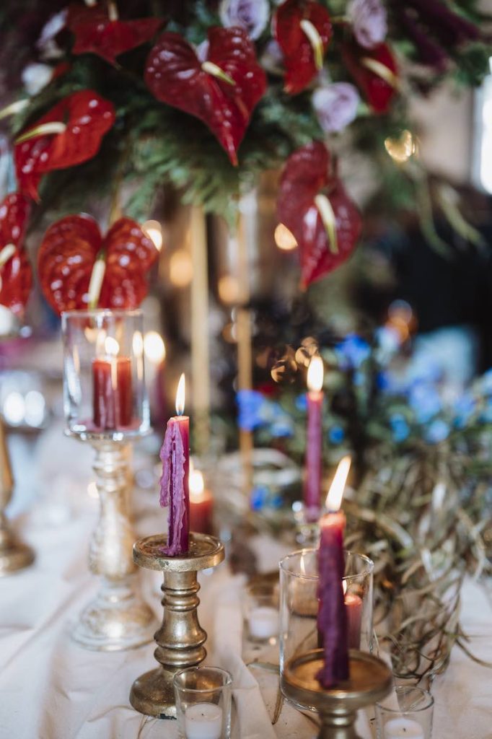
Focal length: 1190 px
The distance from the gold candlestick holder at pixel (x=113, y=560) to the purple candle at pixel (x=332, y=585) is 0.38 meters.
The red anthurium flower at pixel (x=317, y=212) sits 1.34 meters from the camera.
Measured from the camera, the gold candlestick holder at pixel (x=113, y=560) is 1.23 meters away.
Comparing the mercury glass candle holder at pixel (x=110, y=434) and the purple candle at pixel (x=332, y=585), the smaller distance from the camera belongs to the purple candle.
Of point (x=252, y=146) and the clear glass votive holder at pixel (x=308, y=602), the shallower in depth is the clear glass votive holder at pixel (x=308, y=602).
